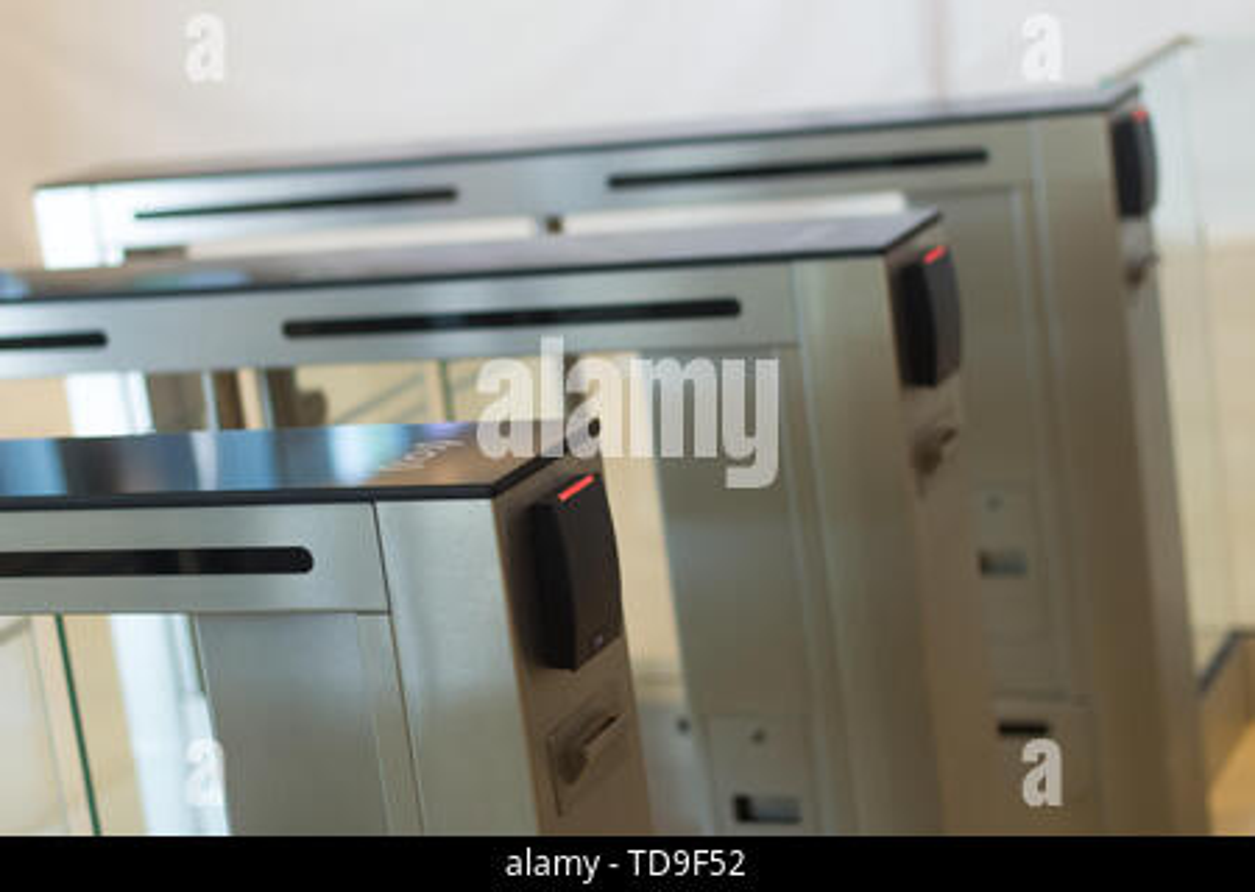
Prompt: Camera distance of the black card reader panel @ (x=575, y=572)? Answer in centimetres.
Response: 192.6 centimetres

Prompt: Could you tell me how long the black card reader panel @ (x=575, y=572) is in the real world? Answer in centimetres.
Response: 12.8 centimetres

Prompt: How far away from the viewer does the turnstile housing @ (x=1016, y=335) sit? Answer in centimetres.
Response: 295.2 centimetres

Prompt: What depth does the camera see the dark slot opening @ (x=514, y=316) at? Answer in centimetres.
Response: 251.4 centimetres

